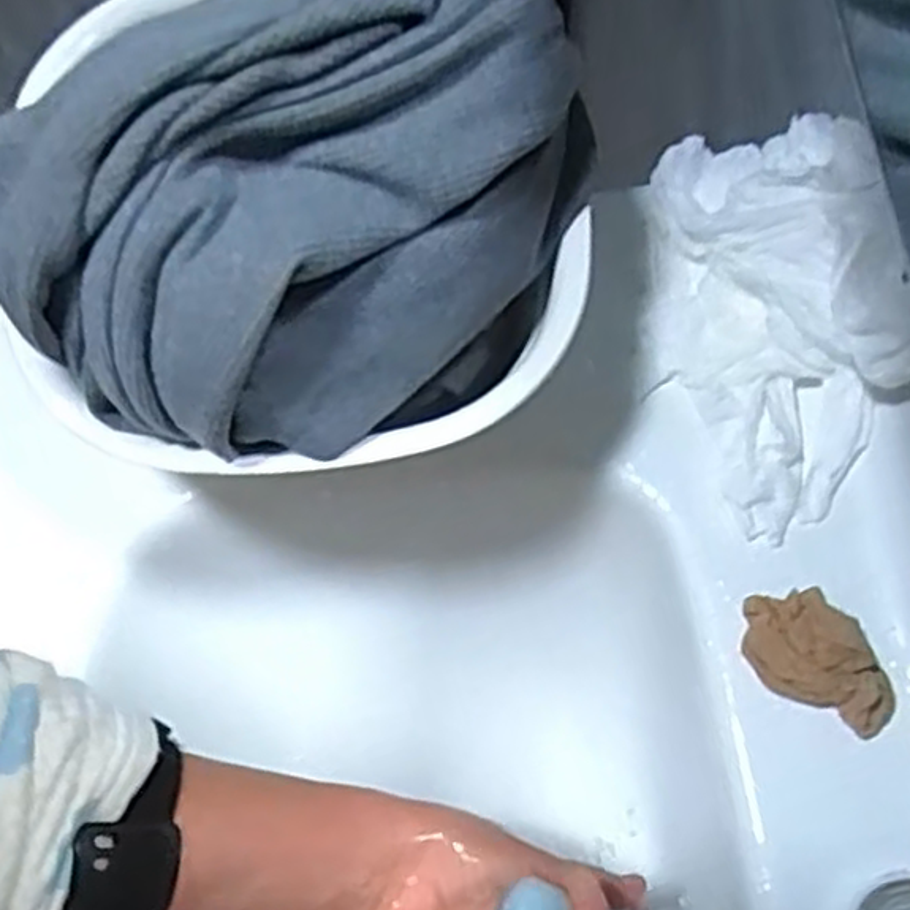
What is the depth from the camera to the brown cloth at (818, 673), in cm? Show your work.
Edge pixels: (745, 600), (889, 723)
Real size parallel to the image plane ≈ 8.5 cm
Size in the image = √((889 − 745)² + (723 − 600)²) = 189 px
Focal length ≈ 1030 px
Distance = focal length × real size / size in the image = 1030 × 8.5 / 189 = 46.3 cm
